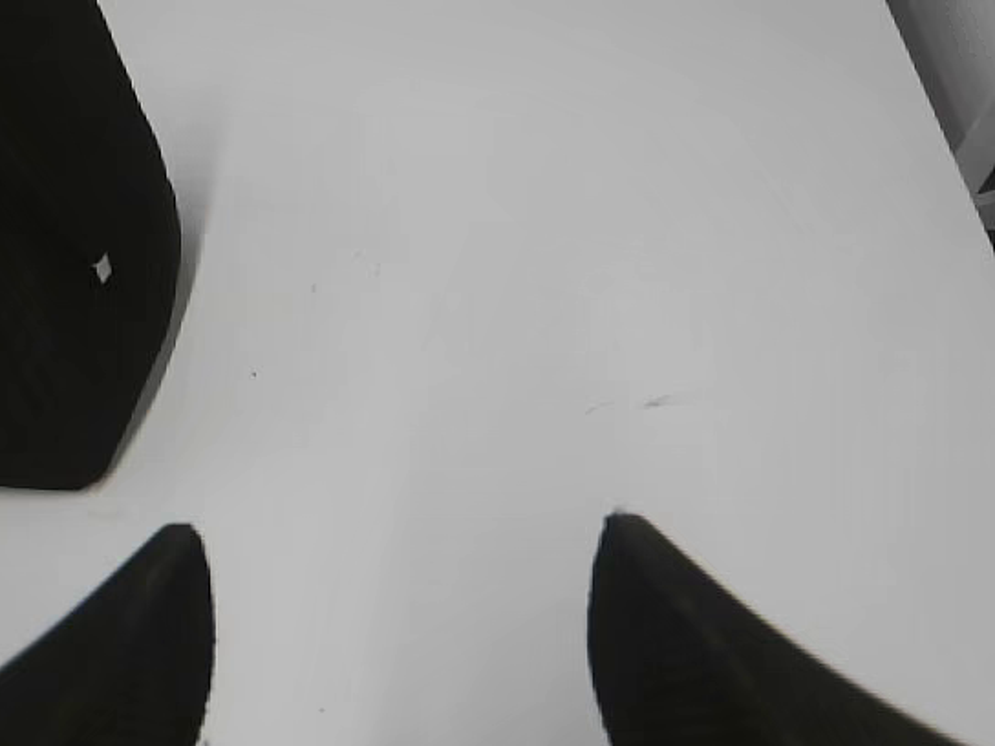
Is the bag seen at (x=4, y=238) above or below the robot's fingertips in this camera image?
above

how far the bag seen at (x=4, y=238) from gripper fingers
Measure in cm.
24.5

